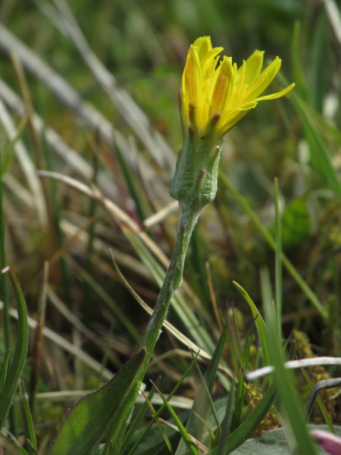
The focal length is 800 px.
In reality, the yellow petal at x=192, y=78 is 4 millimeters wide.
As for the yellow petal at x=192, y=78 and the green grass blade at x=277, y=258, the farther away is the green grass blade.
From the lens, the narrow leaf at x=258, y=322 is about 191 millimeters away.
The depth at the green stem at x=161, y=309 is 182 millimeters.
